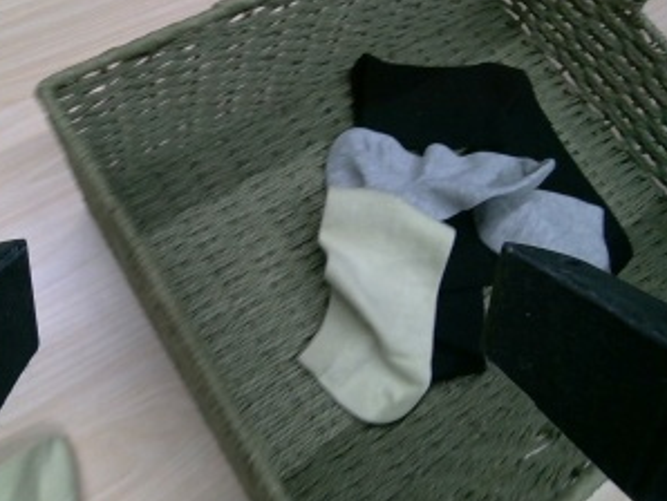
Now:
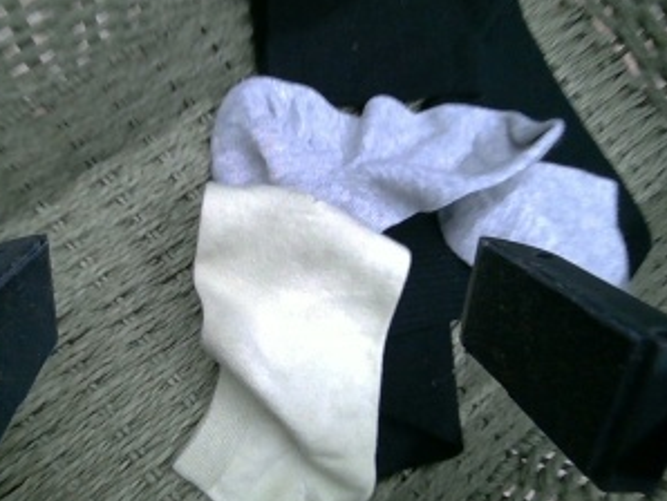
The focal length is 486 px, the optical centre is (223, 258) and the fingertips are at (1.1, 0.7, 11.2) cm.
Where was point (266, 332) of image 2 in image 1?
[364, 275]
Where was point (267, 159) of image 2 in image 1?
[364, 175]
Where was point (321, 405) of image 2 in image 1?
[397, 323]
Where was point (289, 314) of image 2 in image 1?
[378, 266]
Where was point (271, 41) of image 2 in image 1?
[365, 107]
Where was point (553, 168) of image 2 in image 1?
[556, 195]
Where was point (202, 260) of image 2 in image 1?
[325, 229]
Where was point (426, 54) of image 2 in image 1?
[467, 120]
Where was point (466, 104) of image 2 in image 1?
[495, 152]
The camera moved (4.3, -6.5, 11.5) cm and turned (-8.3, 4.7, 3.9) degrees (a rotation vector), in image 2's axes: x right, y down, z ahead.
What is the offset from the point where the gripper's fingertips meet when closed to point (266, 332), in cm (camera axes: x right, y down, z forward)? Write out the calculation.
Match in image 1: (364, 275)
Lens distortion: small
Without the rotation = (364, 275) rotated by (8.3, -4.7, -3.9) degrees = (321, 197)
Parallax in y = 197 - 332 = -135 px
Pixels from centre = 197 - 258 = -61 px
Depth = (focal length * move down - pixels from centre * move ahead) / parallax = (486 * (-6.5) - (-61) * 11.5) / (-135) = (-3159 - (-701.5)) / (-135) = -2457.5 / (-135) = 18.2 cm
Right of the camera = (x - centre x) * depth / focal length = (266 - 223) * 18.2 / 486 = 1.6 cm
Down from the camera = (y - centre y) * depth / focal length = (332 - 258) * 18.2 / 486 = 2.8 cm
Offset = (right, down, depth) - fingertips = (1.6, 2.8, 18.2) - (1.1, 0.7, 11.2) = (0.5, 2.1, 7.0) cm
Would the fingertips close on that exact spot? no
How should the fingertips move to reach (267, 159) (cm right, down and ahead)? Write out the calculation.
Match in image 1: (364, 175)
Lens distortion: small
Without the rotation = (364, 175) rotated by (8.3, -4.7, -3.9) degrees = (318, 94)
Parallax in y = 94 - 159 = -65 px
Pixels from centre = 94 - 258 = -164 px
Depth = (focal length * move down - pixels from centre * move ahead) / parallax = (486 * (-6.5) - (-164) * 11.5) / (-65) = (-3159 - (-1886)) / (-65) = -1273 / (-65) = 19.6 cm
Right of the camera = (x - centre x) * depth / focal length = (267 - 223) * 19.6 / 486 = 1.8 cm
Down from the camera = (y - centre y) * depth / focal length = (159 - 258) * 19.6 / 486 = -4.0 cm
Offset = (right, down, depth) - fingertips = (1.8, -4.0, 19.6) - (1.1, 0.7, 11.2) = (0.7, -4.7, 8.4) cm
Would the fingertips close on that exact spot? no
